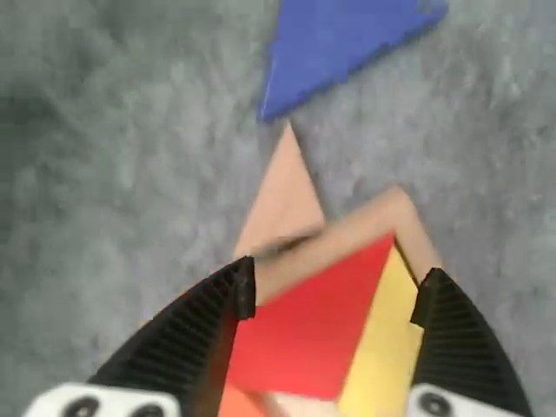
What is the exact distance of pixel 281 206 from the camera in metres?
0.132

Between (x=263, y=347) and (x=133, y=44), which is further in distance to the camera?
(x=263, y=347)

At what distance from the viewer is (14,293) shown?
5.36 inches

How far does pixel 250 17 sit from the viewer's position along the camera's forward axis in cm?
12.0

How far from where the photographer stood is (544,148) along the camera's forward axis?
0.140 m

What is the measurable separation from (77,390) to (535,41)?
0.161 meters

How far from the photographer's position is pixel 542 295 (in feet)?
0.510

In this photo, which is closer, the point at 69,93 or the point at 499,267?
the point at 69,93

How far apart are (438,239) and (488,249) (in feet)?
0.068

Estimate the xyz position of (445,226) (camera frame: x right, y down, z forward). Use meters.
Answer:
(0.058, 0.006, 0.144)

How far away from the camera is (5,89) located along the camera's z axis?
0.119 meters

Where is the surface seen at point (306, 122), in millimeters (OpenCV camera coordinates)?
(7, -29, 131)

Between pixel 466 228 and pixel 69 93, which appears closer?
pixel 69 93

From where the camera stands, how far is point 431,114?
5.26 inches

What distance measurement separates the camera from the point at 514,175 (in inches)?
5.58

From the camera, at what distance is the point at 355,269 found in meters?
0.138

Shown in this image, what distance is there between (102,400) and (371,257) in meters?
0.093

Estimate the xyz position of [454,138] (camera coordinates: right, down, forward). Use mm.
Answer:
(58, -24, 136)

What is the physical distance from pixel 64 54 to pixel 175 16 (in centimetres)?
3.5

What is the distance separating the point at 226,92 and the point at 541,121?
10.9cm

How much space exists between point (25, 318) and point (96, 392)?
0.089 metres
